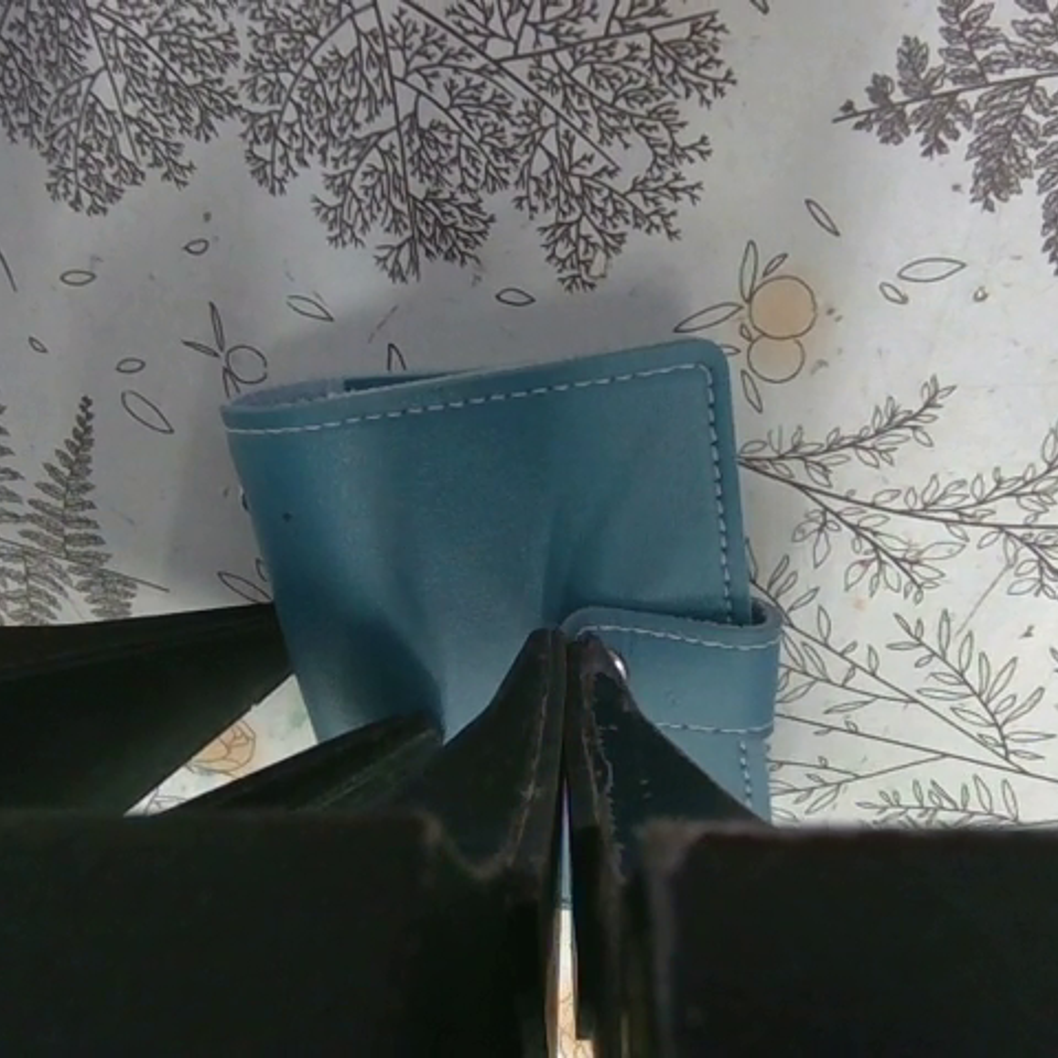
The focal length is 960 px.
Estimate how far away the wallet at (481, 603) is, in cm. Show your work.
Physical size ≈ 7.6 cm
Edges: (282, 626), (748, 574)
Apparent size = √((748 - 282)² + (626 - 574)²) = 469 px
Distance from the camera = focal length × physical size / apparent size = 960 × 7.6 / 469 = 15.6 cm
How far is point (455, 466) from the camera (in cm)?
14.1
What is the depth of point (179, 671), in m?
0.151
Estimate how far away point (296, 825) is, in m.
0.034
